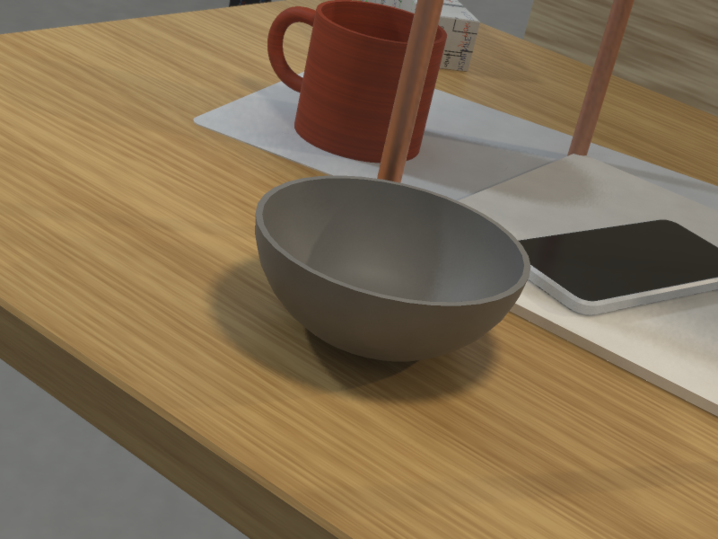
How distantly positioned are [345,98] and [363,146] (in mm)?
32

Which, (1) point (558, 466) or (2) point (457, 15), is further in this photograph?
(2) point (457, 15)

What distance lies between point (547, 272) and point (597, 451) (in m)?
0.14

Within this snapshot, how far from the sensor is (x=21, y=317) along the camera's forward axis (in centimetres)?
52.4

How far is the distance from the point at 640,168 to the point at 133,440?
470mm

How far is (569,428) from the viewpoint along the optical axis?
20.94 inches

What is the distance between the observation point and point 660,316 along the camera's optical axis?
634 mm

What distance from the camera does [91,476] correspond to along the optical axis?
186.7 cm

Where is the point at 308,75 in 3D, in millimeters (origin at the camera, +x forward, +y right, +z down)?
(758, -31, -118)

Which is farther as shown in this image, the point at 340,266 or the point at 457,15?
the point at 457,15

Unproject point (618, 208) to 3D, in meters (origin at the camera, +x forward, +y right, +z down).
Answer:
(0.757, 0.158, -0.037)

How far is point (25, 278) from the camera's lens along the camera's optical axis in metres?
0.55

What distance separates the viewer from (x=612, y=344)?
596 millimetres

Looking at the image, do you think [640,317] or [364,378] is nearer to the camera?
[364,378]

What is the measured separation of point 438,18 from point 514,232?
0.14m

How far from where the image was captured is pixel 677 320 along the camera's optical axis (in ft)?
2.08

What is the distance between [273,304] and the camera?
576 millimetres
